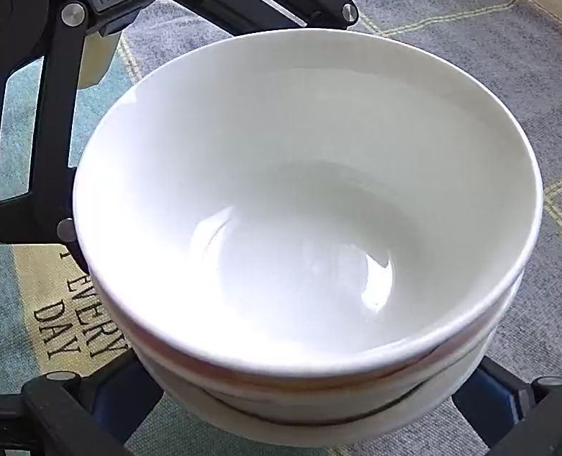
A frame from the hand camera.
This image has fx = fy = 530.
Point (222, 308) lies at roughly 13.7 cm from the camera.
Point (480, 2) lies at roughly 37.0 cm from the camera.
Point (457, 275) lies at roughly 12.5 cm from the camera.
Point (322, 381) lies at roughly 8.3 cm from the camera.
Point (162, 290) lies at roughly 12.7 cm from the camera.
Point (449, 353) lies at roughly 8.9 cm from the camera.
